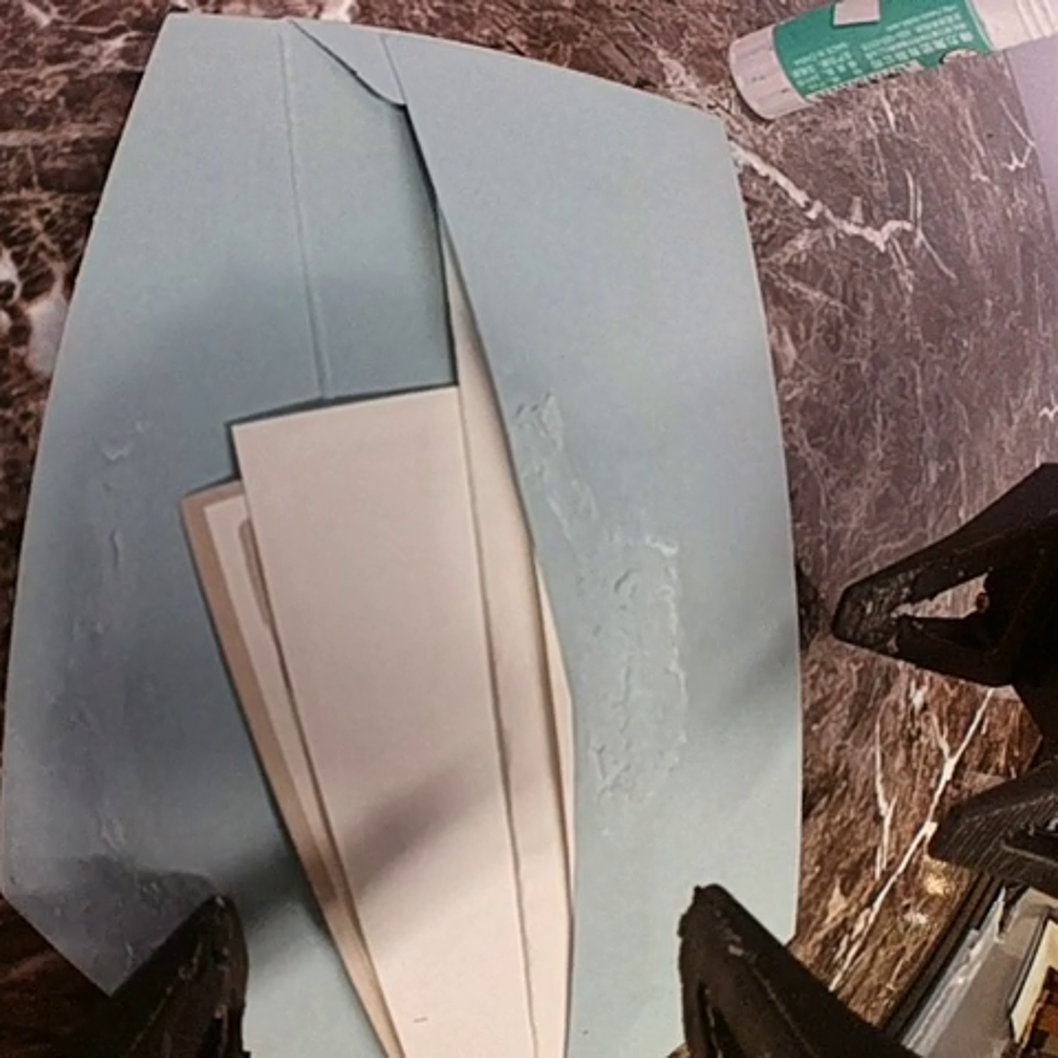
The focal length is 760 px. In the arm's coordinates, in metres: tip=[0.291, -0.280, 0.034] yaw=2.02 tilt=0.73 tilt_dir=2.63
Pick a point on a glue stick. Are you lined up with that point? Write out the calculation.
Glue stick: at (792, 65)
Going straight down, the gripper lands at: (402, 889)
Offset right in the image ≈ 0.101 m
Offset up in the image ≈ 0.164 m
Image right, in the arm's axes = (cos(yaw), sin(yaw)) = (cos(2.02), sin(2.02)) = (-0.434, 0.901)
Image up, in the arm's axes = (-sin(yaw), cos(yaw)) = (-0.901, -0.434)
Move = offset right · image right + offset up · image up = 0.101 · (-0.434, 0.901) + 0.164 · (-0.901, -0.434) = (-0.192, 0.020) m
New position = tip + move = (0.291, -0.280) + (-0.192, 0.020) = (0.099, -0.260) m
Length of the move = √((-0.192)² + 0.020²) = 0.193 m
Lined up (within 0.02 m)? 0.193 ≥ 0.02, so no
